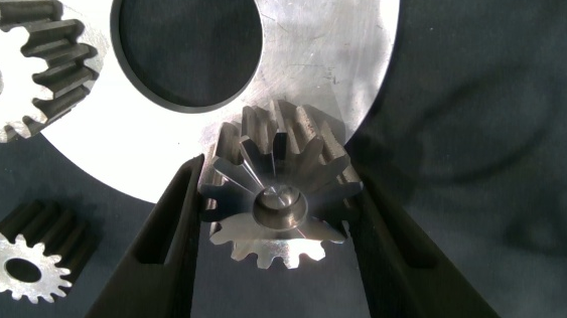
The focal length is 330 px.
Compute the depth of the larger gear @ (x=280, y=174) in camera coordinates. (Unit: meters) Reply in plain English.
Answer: The camera's distance to the larger gear @ (x=280, y=174) comes out to 0.095 metres.
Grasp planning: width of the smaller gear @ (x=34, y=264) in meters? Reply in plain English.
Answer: Edge to edge, the smaller gear @ (x=34, y=264) spans 0.038 metres.
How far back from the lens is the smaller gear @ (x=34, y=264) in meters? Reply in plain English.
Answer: The smaller gear @ (x=34, y=264) sits 0.140 metres from the camera.
